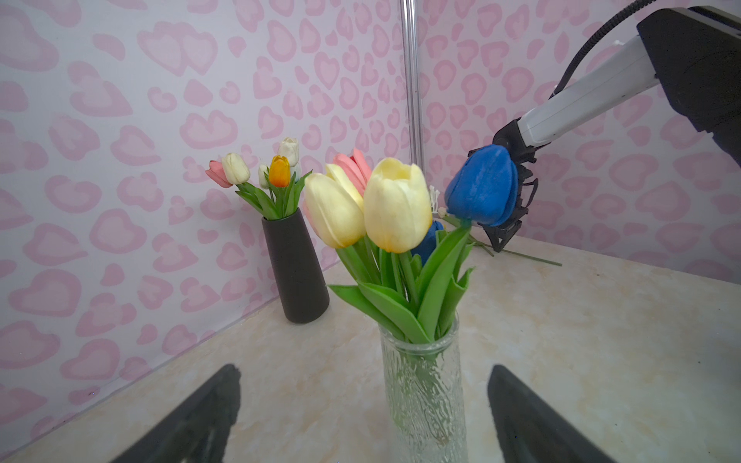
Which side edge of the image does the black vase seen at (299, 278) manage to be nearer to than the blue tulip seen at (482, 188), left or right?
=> Left.
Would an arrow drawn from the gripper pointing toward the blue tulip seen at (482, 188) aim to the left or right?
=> Right.
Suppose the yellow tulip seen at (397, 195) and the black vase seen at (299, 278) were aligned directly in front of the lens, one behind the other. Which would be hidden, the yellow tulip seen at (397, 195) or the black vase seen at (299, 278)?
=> The black vase.
